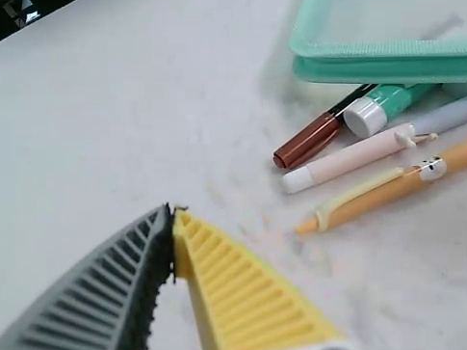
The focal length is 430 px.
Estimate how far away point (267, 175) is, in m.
0.245
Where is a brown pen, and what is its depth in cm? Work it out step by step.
Position in the image: (323, 130)
Opposite edges: (319, 116), (335, 136)
Span in pixels = √((335 - 319)² + (136 - 116)²) = 26 px
True span ≈ 1.4 cm
Distance from the camera = focal length × true span / span in pixels = 430 × 1.4 / 26 = 23.2 cm
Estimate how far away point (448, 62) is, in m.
0.211
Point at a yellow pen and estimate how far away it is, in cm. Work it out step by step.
Position in the image: (396, 183)
Opposite edges: (397, 167), (408, 194)
Span in pixels = √((408 - 397)² + (194 - 167)²) = 29 px
True span ≈ 1.3 cm
Distance from the camera = focal length × true span / span in pixels = 430 × 1.3 / 29 = 19.3 cm
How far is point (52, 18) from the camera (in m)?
0.451
